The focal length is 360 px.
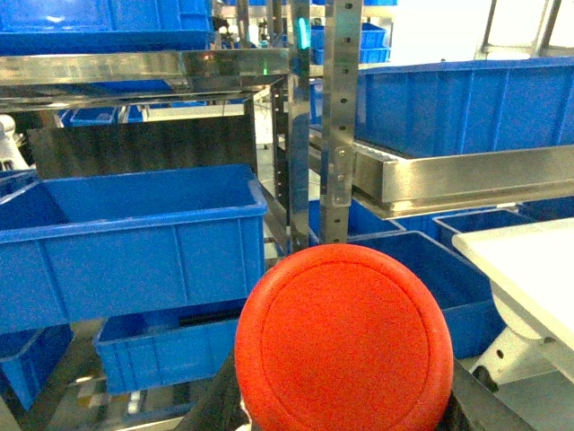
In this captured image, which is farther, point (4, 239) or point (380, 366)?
point (4, 239)

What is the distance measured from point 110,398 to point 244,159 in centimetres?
90.2

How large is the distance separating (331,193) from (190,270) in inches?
12.09

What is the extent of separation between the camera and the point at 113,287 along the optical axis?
54.6cm

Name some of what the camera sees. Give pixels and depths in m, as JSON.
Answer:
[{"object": "large blue bin", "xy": [135, 243], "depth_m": 0.525}, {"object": "red button", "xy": [345, 346], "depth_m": 0.067}]

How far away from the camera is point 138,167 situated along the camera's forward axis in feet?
2.693

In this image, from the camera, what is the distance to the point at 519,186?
2.107 feet

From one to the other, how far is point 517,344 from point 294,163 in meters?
0.505

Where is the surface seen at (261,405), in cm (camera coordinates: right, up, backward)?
(-0.6, -3.2, -6.4)

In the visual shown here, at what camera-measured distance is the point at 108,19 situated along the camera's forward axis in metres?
0.475

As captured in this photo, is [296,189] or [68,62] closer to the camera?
[68,62]

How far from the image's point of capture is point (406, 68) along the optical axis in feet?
2.168

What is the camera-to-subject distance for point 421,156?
660 mm

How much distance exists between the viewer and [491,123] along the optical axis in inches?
23.90

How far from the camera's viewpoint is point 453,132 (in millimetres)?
601

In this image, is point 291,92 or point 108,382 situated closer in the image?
point 291,92

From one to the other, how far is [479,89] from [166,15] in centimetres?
47.9

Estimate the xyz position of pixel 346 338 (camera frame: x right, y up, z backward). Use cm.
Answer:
(0.9, -2.1, -6.7)
